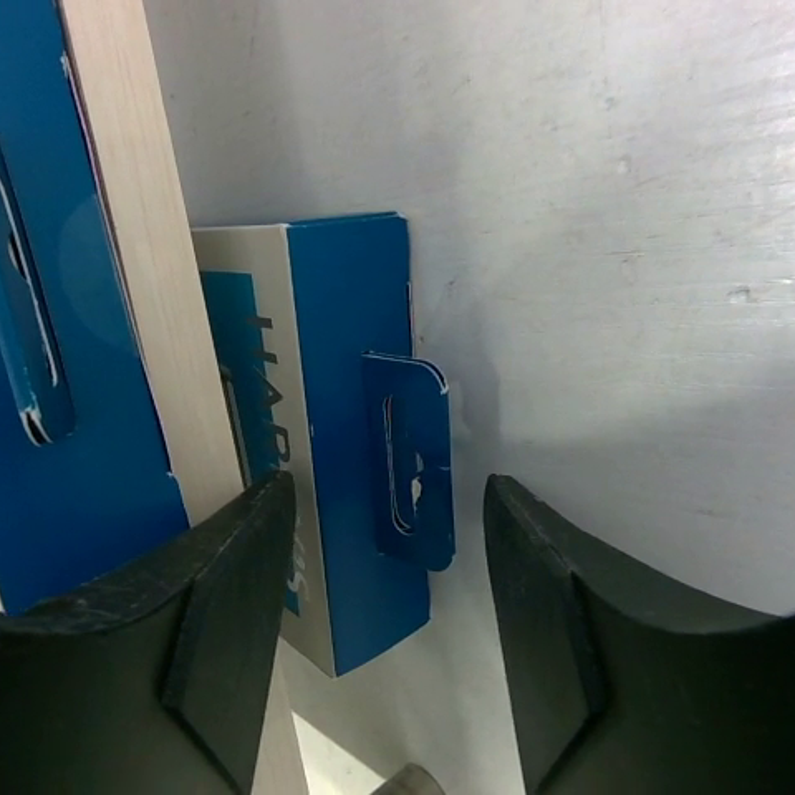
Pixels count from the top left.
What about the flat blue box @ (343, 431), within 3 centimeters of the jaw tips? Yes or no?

yes

